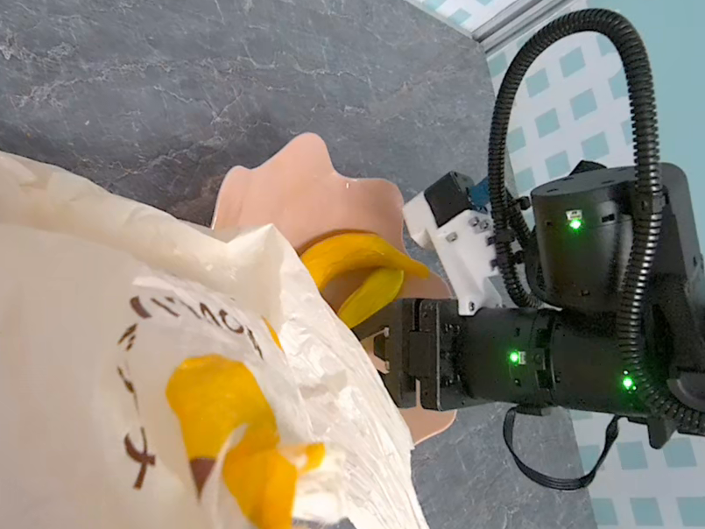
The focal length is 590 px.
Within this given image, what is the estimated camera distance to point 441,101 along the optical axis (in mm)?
769

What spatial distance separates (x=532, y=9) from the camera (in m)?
0.888

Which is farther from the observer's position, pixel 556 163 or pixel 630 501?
pixel 556 163

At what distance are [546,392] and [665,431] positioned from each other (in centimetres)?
5.7

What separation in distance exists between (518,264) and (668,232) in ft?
0.293

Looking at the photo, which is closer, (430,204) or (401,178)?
(430,204)

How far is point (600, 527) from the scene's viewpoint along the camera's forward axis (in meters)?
0.778

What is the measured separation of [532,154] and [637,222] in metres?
0.615

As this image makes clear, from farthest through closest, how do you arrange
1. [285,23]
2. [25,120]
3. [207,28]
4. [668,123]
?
[668,123]
[285,23]
[207,28]
[25,120]

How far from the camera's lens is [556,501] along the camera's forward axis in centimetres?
68.8

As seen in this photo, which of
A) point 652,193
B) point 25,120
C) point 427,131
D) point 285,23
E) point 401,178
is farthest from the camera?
point 427,131

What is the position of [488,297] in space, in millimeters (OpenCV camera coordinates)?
(83, 20, 396)

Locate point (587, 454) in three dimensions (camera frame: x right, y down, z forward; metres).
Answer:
(0.280, 0.221, 0.779)

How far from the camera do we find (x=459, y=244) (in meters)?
0.411

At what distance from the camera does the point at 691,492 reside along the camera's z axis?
0.723 metres

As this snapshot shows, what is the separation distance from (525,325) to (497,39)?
2.155 feet

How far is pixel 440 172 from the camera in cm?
71.5

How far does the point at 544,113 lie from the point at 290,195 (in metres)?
0.554

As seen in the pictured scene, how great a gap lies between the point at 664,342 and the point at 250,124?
0.340 metres

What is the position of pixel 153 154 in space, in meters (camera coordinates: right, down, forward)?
(-0.149, -0.077, 0.422)

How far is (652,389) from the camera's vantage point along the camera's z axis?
317mm

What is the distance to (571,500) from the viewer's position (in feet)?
2.340

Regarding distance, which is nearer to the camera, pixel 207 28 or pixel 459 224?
pixel 459 224
